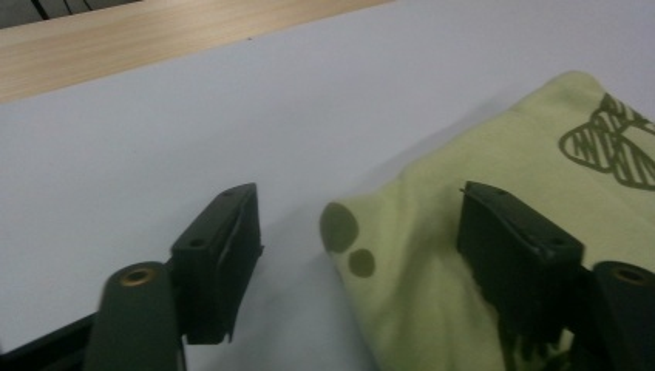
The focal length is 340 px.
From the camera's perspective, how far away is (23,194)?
0.376ft

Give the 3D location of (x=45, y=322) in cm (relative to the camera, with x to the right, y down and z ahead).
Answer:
(-7.9, 3.8, 9.3)

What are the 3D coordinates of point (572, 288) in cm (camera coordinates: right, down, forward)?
(4.7, 2.0, 6.4)

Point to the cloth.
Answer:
[434,255]

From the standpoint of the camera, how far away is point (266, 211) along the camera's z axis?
0.383 ft

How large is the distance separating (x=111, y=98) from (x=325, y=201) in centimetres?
10.3

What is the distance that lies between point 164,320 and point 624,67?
9.42 inches

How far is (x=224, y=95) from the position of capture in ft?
0.483

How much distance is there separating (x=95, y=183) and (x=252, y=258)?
71 mm

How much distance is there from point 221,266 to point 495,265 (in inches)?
2.32

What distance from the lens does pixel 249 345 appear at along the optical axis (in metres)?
0.093

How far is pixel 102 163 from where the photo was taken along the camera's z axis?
12.4 centimetres

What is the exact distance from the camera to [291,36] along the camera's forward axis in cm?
17.4

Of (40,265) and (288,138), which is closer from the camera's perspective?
(40,265)

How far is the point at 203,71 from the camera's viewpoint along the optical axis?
0.155 m

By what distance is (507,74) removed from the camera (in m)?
0.168

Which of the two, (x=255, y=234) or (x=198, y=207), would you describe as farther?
(x=198, y=207)

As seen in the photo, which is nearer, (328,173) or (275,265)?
(275,265)
